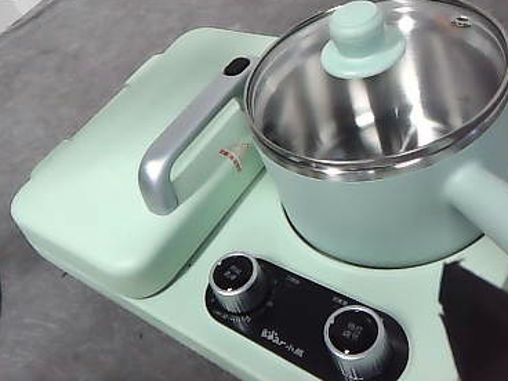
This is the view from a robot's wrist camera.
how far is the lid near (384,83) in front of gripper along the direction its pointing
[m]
0.242 meters
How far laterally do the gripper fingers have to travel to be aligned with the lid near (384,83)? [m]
right 0.095 meters
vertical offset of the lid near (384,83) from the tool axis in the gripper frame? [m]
down 0.030 meters
